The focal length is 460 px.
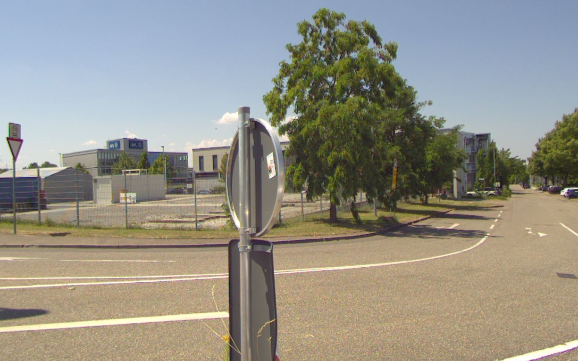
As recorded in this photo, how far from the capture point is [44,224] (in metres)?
14.8

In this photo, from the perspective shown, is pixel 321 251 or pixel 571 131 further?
pixel 571 131

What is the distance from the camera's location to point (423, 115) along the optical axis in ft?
107

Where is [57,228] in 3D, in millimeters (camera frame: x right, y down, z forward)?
(-7152, 1427, 13595)

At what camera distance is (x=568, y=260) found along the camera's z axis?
11.5 meters

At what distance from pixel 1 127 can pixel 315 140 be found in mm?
11624

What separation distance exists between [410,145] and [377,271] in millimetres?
24030

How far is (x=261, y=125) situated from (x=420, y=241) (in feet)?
41.6

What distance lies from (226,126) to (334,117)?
51.5ft

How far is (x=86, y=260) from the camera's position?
8.40m

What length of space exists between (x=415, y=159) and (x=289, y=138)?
13.8m

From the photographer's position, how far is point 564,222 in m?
25.4

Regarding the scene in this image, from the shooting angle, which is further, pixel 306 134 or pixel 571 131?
pixel 571 131

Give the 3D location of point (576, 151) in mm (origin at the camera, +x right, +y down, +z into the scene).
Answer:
(35926, -3519, 63664)

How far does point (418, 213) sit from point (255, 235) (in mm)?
15887

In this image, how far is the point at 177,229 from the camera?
47.4ft

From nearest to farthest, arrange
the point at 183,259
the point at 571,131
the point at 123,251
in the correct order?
1. the point at 183,259
2. the point at 123,251
3. the point at 571,131

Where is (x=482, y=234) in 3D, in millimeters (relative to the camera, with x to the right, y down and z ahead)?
(6790, 1870, 17516)

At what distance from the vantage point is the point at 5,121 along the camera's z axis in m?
13.5

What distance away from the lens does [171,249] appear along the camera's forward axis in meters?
10.9

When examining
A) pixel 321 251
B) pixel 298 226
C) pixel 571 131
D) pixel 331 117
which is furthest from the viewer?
pixel 571 131

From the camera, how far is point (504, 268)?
9787 millimetres

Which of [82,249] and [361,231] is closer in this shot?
[82,249]
